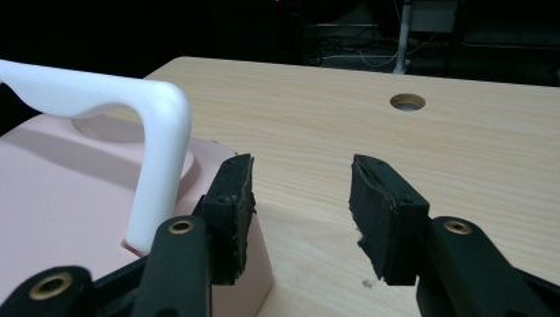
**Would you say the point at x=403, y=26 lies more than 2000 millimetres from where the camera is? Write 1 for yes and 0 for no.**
0

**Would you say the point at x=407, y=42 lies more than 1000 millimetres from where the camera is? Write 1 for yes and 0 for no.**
1

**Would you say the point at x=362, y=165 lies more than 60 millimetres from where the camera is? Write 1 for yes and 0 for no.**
1

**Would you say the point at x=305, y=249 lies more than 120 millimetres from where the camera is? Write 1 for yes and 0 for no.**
1

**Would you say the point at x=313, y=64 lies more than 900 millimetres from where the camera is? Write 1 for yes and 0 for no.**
1

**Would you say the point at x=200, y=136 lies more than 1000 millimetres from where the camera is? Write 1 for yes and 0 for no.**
0

